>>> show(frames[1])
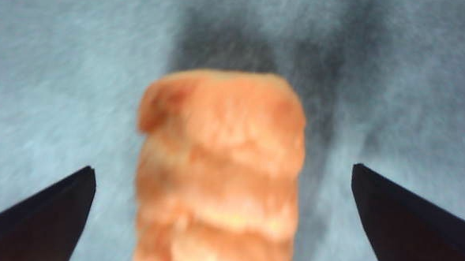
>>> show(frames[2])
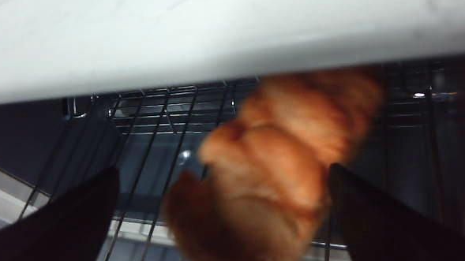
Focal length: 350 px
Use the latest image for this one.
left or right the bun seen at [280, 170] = Right
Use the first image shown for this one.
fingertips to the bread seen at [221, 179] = 0.024 m
